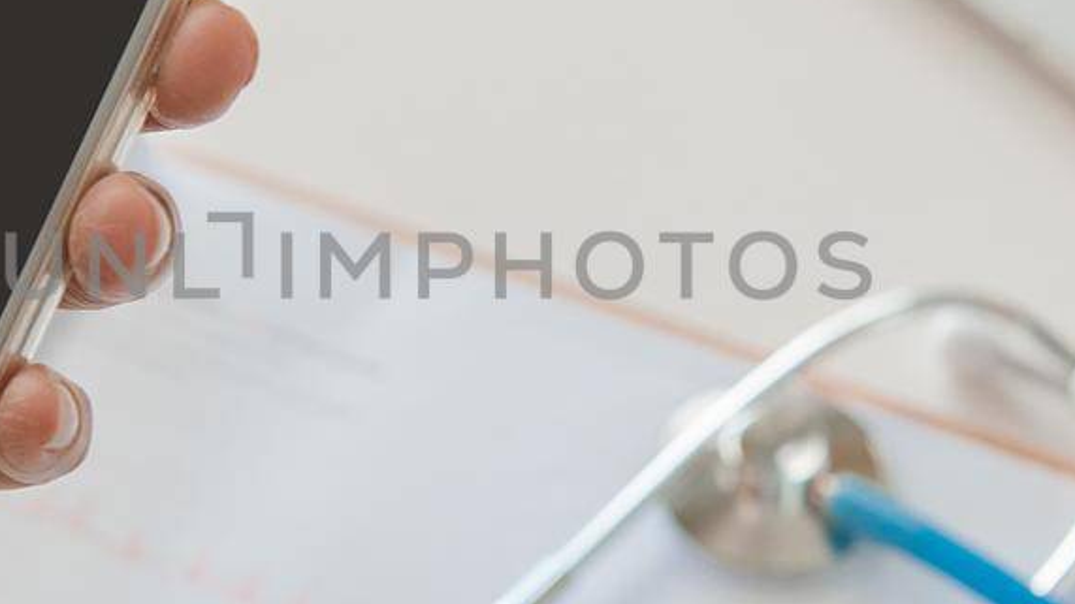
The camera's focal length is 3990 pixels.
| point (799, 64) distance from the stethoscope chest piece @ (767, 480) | 0.12m |
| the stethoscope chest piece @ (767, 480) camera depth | 0.77m |
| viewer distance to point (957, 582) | 0.75m |
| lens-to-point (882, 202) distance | 0.82m |
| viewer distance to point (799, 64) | 0.85m |
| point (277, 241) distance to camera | 0.82m |
